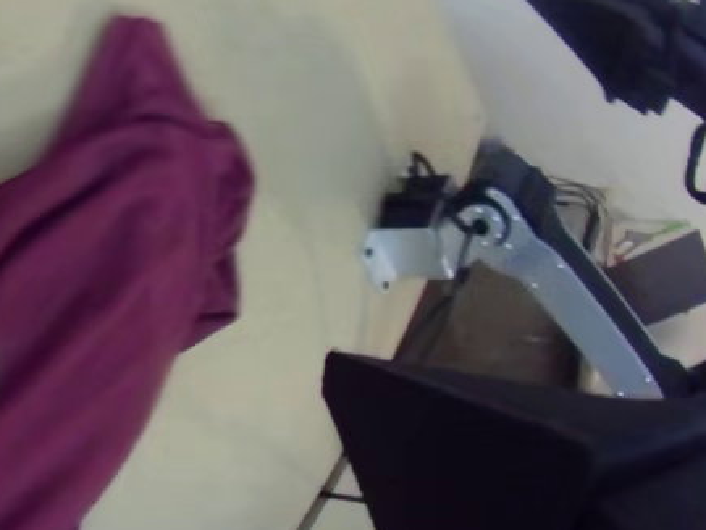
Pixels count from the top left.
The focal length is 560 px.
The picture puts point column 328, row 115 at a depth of 41.5 cm.
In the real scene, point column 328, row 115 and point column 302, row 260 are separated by 11.3 cm, point to point.
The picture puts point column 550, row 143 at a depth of 154.1 cm.
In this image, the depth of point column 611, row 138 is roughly 144.4 cm.
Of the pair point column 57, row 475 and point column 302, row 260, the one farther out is point column 302, row 260.
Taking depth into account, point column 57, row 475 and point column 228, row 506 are 15.6 cm apart.
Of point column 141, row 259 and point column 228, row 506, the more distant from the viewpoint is point column 228, row 506.
